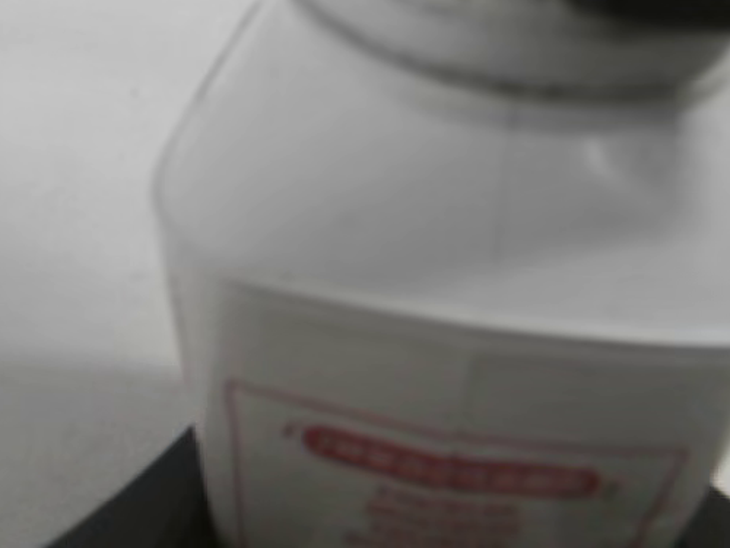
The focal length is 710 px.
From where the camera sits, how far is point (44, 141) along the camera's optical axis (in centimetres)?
20.0

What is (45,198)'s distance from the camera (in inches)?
7.40

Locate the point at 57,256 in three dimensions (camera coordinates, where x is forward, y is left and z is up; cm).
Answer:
(17.8, 7.4, 0.4)

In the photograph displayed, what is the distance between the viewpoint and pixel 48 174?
19.3 cm

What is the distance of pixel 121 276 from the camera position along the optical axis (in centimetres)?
17.8

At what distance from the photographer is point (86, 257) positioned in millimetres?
179

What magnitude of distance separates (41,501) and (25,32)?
0.490 feet

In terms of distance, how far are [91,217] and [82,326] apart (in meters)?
0.033

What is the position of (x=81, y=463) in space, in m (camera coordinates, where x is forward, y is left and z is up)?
(0.149, 0.056, -0.037)

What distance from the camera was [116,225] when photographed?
0.612 ft

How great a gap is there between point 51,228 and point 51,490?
0.219 feet

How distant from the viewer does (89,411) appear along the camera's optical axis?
156mm

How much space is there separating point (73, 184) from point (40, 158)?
1.3 cm

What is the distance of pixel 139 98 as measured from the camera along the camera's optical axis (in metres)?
0.217
